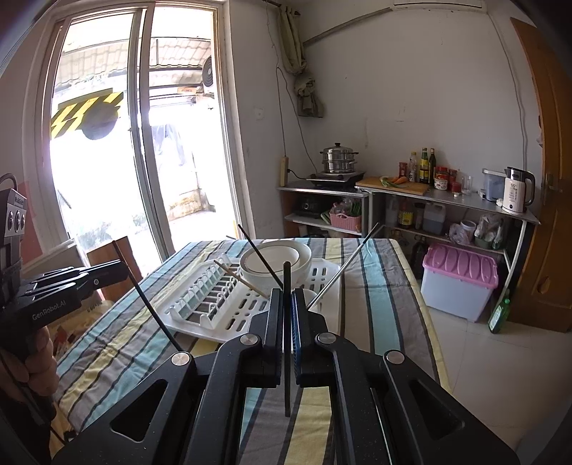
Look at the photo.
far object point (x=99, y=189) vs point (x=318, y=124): Point (x=318, y=124).
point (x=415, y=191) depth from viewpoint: 1.1 meters.
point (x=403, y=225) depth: 1.5 meters.
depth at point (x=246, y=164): 1.5 meters.
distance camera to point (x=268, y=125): 1.5 meters.
